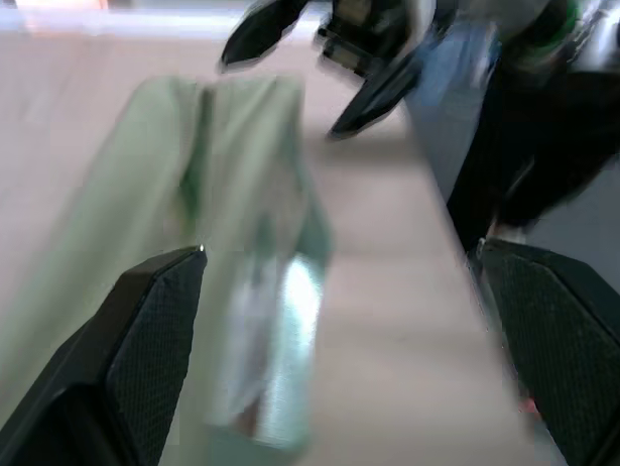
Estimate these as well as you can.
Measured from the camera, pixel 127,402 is 0.061 m away.
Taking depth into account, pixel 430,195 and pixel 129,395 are 0.374 m apart.
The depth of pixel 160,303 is 0.073 m.
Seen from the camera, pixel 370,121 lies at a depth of 0.232 m.
